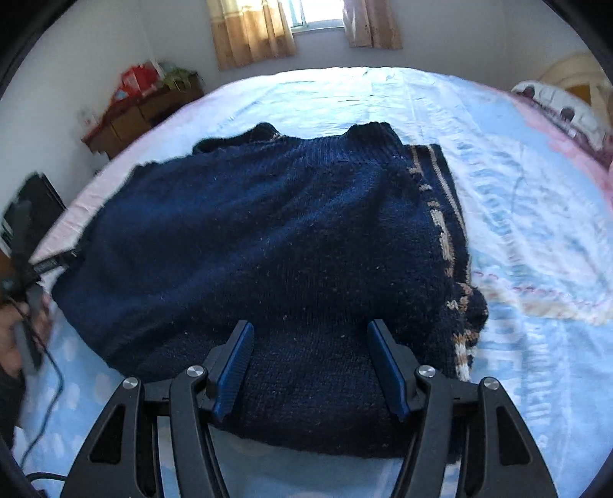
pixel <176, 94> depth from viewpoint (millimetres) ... 1499
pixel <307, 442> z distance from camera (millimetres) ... 84
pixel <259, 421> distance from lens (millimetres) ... 87
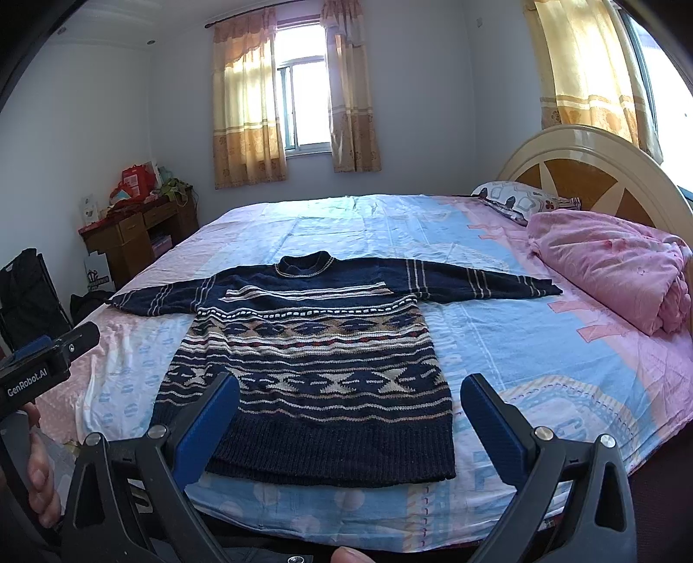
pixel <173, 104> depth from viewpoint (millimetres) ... 1772
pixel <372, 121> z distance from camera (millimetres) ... 1931
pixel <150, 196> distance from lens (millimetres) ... 1707
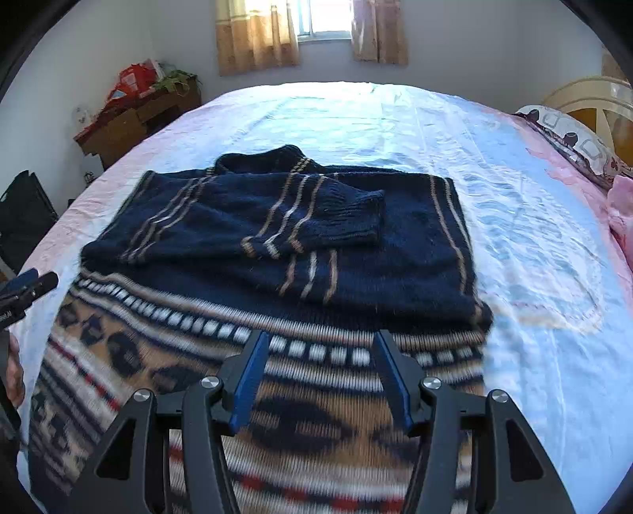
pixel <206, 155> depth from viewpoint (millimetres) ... 403
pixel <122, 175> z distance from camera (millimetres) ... 421
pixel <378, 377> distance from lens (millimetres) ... 137
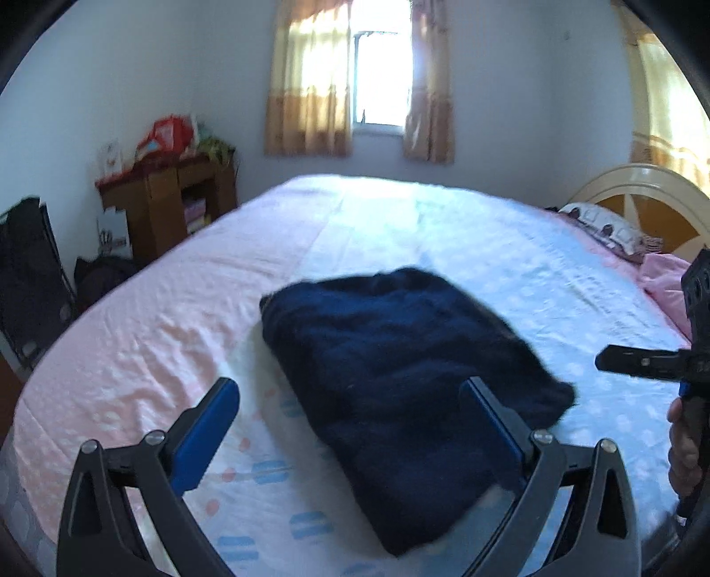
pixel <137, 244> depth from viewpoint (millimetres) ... 1373
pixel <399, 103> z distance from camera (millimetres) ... 1745
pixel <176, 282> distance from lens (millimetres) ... 460
